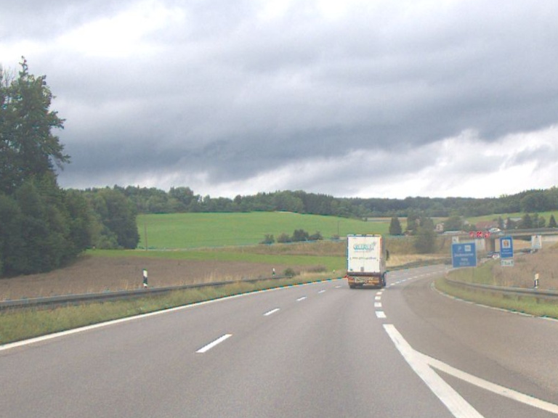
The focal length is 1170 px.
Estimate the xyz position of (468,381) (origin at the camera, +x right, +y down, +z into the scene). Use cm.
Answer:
(265, 230, 1620)

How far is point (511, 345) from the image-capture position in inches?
941

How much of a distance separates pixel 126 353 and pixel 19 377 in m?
4.84

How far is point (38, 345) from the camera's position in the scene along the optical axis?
913 inches

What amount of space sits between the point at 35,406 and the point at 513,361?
9543mm

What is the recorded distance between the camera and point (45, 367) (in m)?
17.9

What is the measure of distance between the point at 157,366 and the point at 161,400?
15.6ft

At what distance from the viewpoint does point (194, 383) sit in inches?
618

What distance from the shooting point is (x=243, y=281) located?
71063 mm

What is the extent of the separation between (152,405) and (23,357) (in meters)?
7.47

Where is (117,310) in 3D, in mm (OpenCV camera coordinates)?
(-4953, 2982, 36195)

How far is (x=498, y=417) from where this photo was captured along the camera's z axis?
40.3ft

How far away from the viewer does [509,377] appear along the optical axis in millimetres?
16747

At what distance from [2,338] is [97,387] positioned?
884cm

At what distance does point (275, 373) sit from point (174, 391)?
2.95m

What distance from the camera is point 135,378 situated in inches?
639

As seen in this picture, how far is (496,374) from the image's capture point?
17.4 metres

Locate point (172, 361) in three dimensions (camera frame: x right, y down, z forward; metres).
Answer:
(-1.75, 2.39, 19.28)
